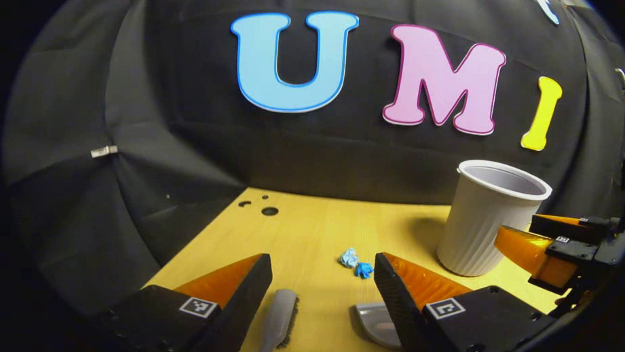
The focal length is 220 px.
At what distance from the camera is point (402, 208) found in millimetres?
736

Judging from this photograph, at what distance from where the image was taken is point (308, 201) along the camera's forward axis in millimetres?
790

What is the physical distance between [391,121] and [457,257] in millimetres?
437

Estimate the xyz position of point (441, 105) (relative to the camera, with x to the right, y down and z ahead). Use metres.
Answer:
(0.359, -0.217, 0.498)

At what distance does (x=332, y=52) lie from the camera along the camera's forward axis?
47.9 cm

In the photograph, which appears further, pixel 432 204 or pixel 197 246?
pixel 432 204

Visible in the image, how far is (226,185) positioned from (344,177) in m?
0.447

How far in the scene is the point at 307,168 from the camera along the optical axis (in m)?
0.703

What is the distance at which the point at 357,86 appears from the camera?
533 millimetres

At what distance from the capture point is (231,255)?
1.598ft

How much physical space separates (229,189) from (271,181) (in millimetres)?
191

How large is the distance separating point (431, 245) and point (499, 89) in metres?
0.572

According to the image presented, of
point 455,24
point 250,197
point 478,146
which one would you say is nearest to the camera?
point 455,24

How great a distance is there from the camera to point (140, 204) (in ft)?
2.101

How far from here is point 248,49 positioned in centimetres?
49.4

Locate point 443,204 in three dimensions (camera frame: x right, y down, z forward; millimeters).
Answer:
(479, 128, 692)

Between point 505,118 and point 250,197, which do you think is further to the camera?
point 250,197

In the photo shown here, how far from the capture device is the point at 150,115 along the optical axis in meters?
0.604

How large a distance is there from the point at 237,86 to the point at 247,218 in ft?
1.512

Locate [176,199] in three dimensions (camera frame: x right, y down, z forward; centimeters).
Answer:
(-55.0, 11.8, 75.4)

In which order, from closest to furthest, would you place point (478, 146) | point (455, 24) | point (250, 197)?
1. point (455, 24)
2. point (478, 146)
3. point (250, 197)

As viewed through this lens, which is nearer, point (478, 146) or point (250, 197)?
point (478, 146)

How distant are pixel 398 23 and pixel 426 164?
19.03 inches
